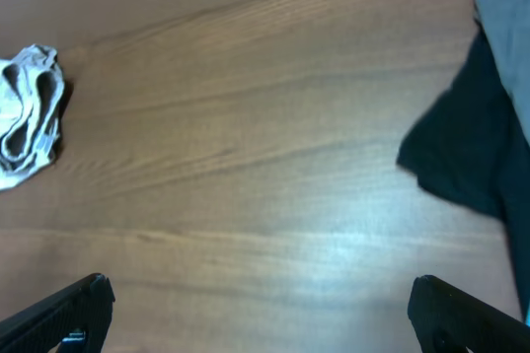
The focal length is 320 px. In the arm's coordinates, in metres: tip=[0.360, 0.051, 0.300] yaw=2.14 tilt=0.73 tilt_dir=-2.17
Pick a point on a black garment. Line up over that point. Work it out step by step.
Black garment: pixel (466, 154)
Going straight down, the gripper lands at: (348, 261)
Gap right in the image: about 0.132 m
Gap up in the image: about 0.114 m
Image right, in the arm's axes = (cos(yaw), sin(yaw)) = (cos(2.14), sin(2.14)) = (-0.539, 0.842)
Image up, in the arm's axes = (-sin(yaw), cos(yaw)) = (-0.842, -0.539)
Move = gap right * image right + gap up * image up = 0.132 * (-0.539, 0.842) + 0.114 * (-0.842, -0.539) = (-0.167, 0.050) m
Goal = tip + move = (0.360, 0.051) + (-0.167, 0.050) = (0.193, 0.101) m
Distance to move = sqrt((-0.167)^2 + 0.050^2) = 0.174 m
Lined up to begin with (within 0.02 m)? 0.174 >= 0.02, so no
